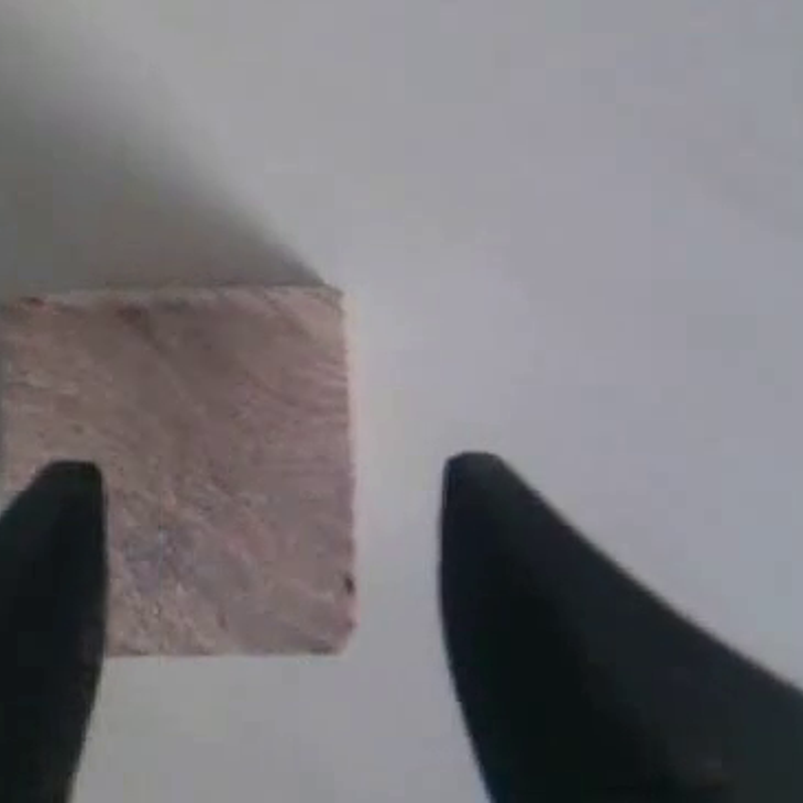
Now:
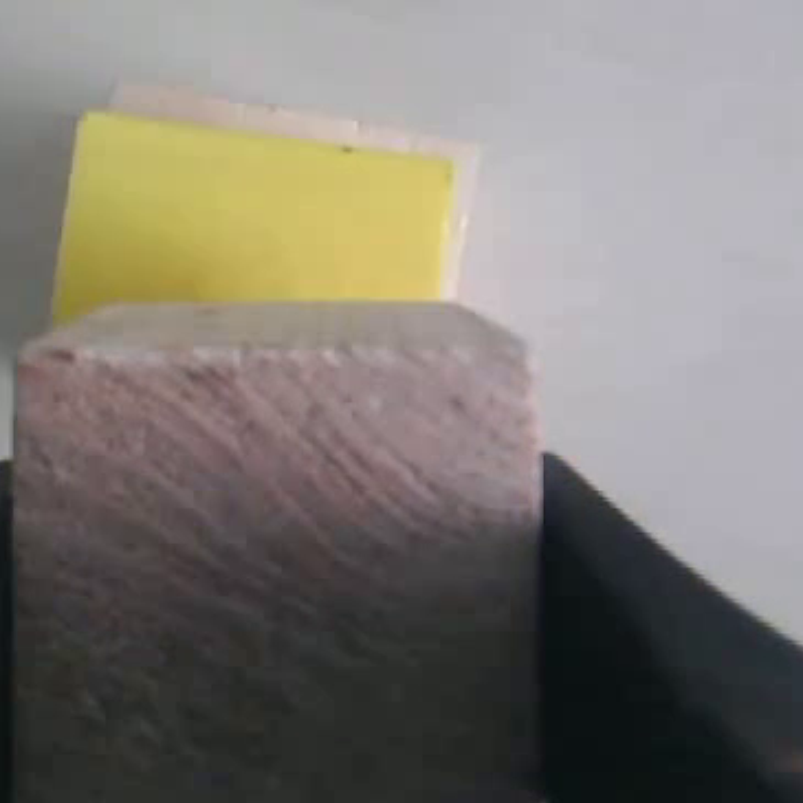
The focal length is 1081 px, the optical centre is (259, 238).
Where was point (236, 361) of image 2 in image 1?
moved
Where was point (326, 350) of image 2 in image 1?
moved
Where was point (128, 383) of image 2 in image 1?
moved
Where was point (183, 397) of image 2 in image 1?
moved
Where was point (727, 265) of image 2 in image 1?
hidden
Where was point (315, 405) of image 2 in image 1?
moved
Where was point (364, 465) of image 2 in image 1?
moved
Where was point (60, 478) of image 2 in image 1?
moved
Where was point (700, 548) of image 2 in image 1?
out of view
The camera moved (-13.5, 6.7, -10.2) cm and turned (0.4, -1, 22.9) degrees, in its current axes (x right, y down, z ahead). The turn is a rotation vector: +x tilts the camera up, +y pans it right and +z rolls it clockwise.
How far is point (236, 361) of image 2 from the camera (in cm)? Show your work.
Same point in image 1: it moved, so can't triangulate
Estimated depth ≈ 9.2 cm
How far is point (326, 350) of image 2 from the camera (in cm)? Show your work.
Same point in image 1: it moved, so can't triangulate
Estimated depth ≈ 9.3 cm
